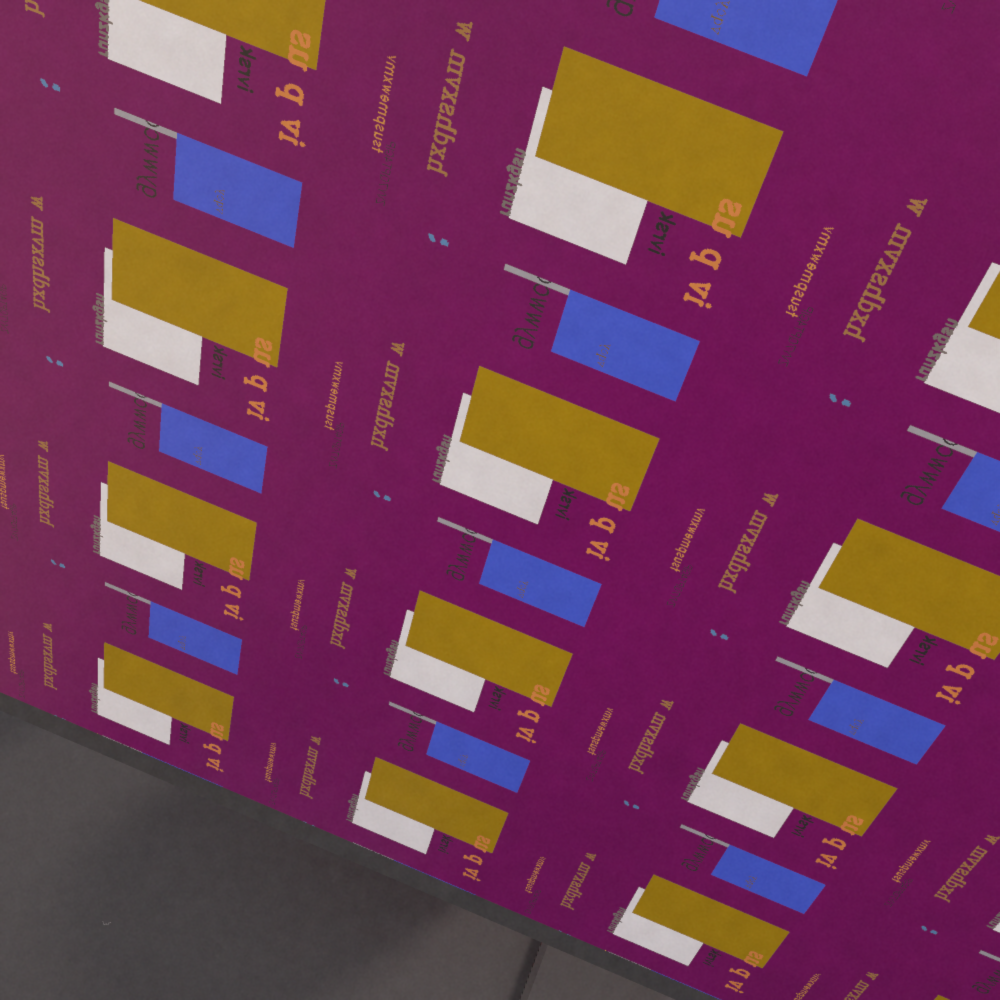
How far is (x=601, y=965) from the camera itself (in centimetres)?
47.3

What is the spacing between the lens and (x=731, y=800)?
0.395 metres

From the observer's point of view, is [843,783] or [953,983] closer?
[843,783]

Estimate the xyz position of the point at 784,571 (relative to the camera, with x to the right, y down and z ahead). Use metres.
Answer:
(0.052, 0.013, 0.334)

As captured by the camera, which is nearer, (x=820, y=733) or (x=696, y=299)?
(x=696, y=299)

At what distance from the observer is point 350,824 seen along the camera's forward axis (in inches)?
18.24

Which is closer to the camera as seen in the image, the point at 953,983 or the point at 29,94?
the point at 29,94

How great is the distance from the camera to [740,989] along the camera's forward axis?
455 millimetres

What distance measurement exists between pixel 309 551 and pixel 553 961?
0.809ft

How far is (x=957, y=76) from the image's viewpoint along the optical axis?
9.72 inches

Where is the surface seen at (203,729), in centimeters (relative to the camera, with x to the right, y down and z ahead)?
(-7.4, 5.8, 45.4)

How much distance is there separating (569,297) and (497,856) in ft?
0.628

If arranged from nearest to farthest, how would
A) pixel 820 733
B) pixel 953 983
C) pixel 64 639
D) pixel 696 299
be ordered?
pixel 696 299 → pixel 820 733 → pixel 953 983 → pixel 64 639

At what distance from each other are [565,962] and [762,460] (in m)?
0.308

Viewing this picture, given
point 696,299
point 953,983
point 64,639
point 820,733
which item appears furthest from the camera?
point 64,639

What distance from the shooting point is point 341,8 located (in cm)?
27.5

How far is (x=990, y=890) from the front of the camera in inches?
15.17

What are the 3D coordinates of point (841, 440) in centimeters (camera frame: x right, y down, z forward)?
(5.7, -1.0, 30.4)

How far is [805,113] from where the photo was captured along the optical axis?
0.852 feet

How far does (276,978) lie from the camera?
569mm

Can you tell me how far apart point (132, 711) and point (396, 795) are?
0.237 feet

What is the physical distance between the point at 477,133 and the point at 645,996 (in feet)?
1.207

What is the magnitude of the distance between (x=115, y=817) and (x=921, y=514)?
0.358 meters
